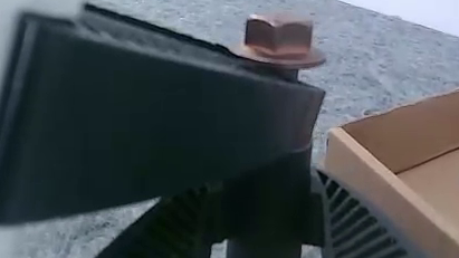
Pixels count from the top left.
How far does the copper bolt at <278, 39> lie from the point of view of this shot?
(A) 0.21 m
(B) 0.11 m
B
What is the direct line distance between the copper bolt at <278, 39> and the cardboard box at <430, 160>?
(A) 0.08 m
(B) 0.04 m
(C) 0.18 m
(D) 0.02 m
C
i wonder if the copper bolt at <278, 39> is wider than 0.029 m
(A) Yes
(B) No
B
